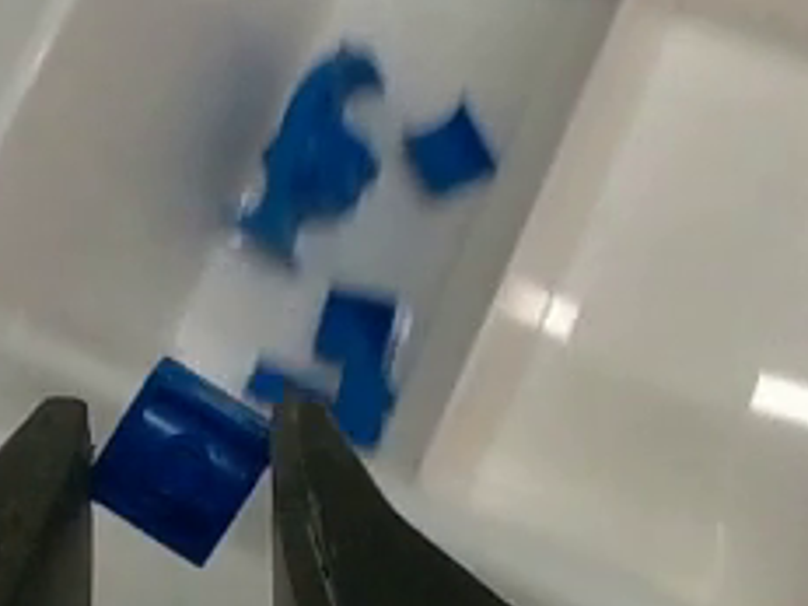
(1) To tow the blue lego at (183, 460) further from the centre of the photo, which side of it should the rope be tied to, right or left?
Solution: Left.
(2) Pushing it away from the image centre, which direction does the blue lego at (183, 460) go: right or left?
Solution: Left.
